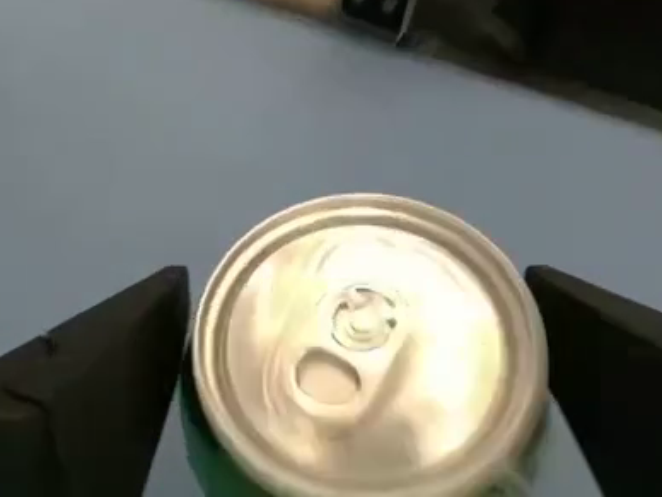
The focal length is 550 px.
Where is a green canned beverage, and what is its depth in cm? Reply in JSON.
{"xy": [362, 393], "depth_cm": 8.4}
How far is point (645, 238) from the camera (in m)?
0.257
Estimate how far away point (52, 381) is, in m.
0.062
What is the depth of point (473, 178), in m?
0.275
